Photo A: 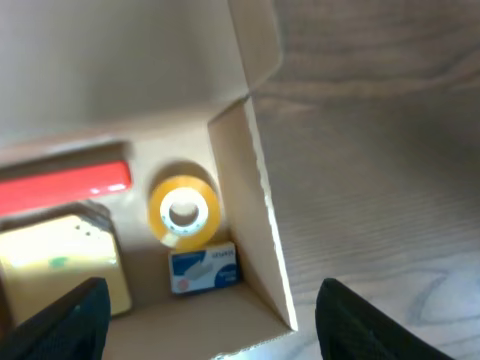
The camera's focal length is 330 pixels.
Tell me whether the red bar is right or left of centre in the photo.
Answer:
left
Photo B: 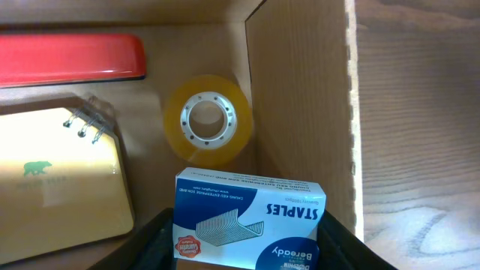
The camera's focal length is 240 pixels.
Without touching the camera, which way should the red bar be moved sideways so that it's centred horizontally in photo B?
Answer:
right
